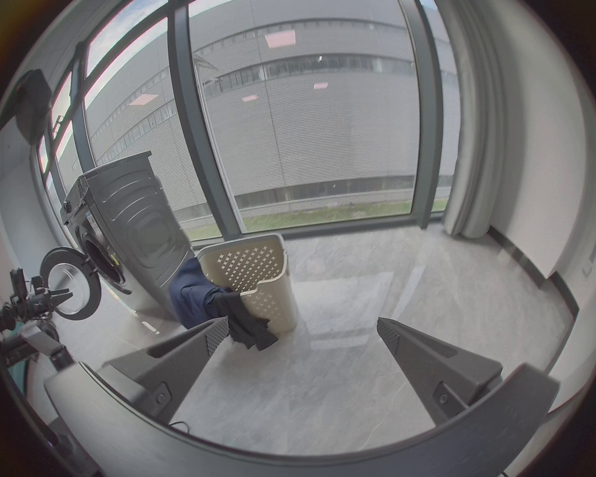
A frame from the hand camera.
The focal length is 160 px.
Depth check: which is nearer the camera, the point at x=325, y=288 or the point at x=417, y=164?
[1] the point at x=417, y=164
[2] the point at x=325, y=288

[2]

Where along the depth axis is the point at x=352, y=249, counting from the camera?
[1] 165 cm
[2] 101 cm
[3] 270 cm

[2]

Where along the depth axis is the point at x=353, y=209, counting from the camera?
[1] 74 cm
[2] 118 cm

[2]

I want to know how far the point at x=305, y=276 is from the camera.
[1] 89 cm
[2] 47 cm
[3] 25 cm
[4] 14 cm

[1]

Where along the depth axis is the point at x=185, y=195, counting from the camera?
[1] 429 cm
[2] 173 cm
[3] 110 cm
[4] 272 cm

[3]

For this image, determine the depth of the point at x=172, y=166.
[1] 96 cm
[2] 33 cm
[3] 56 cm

[1]

